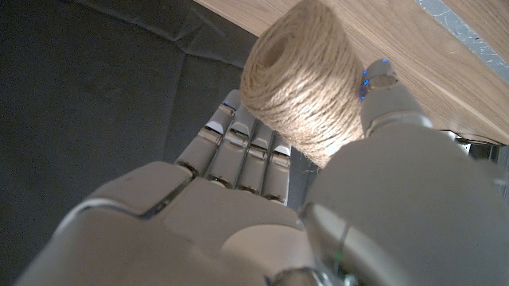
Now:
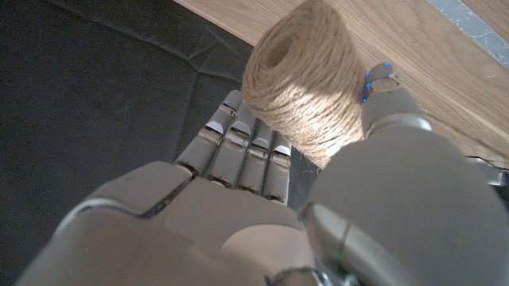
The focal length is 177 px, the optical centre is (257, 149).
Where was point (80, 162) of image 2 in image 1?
[74, 144]
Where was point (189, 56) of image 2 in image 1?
[176, 38]
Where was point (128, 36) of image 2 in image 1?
[112, 18]
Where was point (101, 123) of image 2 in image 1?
[92, 106]
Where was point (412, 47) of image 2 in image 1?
[386, 25]
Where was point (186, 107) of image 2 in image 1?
[175, 89]
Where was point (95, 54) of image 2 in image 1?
[79, 36]
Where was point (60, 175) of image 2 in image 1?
[55, 157]
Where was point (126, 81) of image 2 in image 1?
[113, 64]
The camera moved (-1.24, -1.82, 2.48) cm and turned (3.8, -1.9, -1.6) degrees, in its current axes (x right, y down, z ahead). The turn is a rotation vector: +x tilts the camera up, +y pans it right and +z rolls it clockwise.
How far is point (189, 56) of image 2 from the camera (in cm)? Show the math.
In image 1: (176, 38)
Lens distortion: small, but non-square pixels can throw off triangulation
Depth ~ 39.7 cm
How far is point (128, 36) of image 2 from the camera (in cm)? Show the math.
In image 1: (112, 18)
Lens distortion: small, but non-square pixels can throw off triangulation
Depth ~ 37.1 cm
